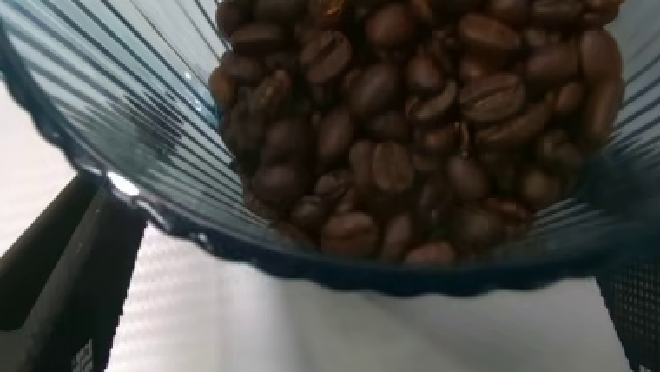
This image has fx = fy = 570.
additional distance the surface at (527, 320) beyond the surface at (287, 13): 3.2 centimeters
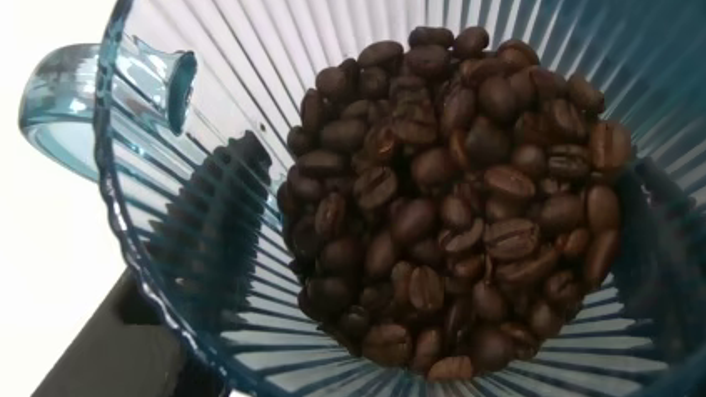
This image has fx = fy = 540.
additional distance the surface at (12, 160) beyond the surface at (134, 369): 17.1 centimeters
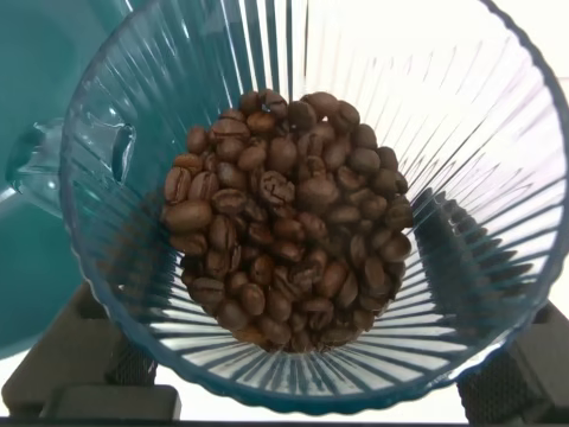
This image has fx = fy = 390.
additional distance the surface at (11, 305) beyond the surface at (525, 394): 8.2 centimeters
